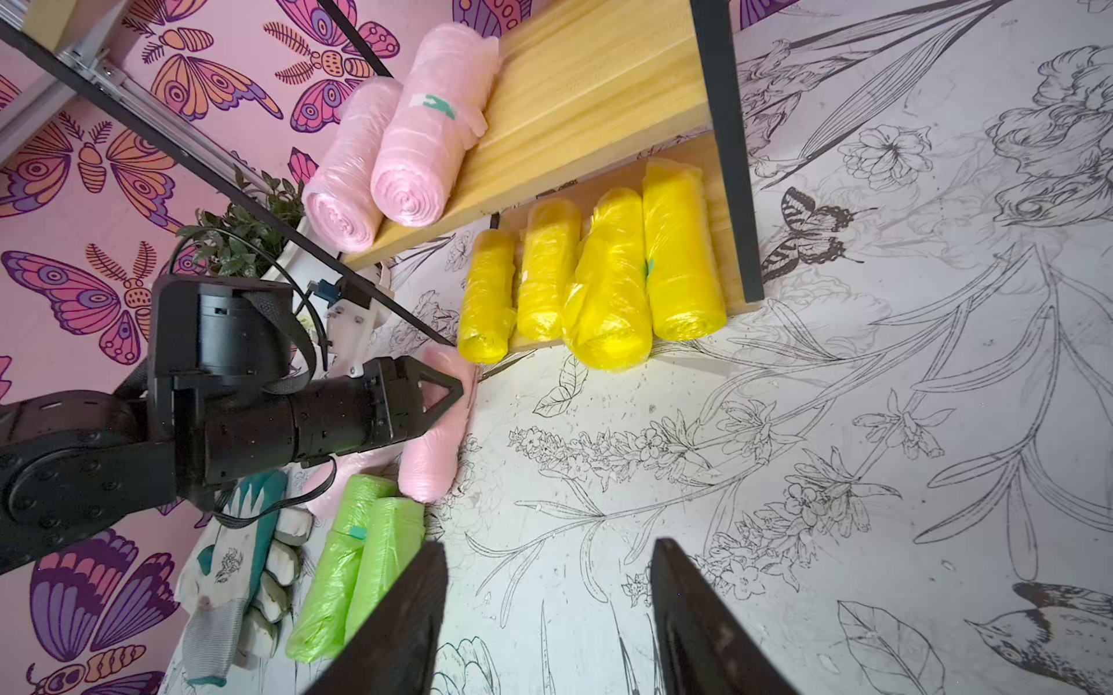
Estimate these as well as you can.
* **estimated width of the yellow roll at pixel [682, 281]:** 1.9 inches
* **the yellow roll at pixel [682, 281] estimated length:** 5.9 inches
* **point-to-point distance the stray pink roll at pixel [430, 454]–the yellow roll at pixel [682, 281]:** 10.3 inches
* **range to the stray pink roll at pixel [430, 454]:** 14.3 inches
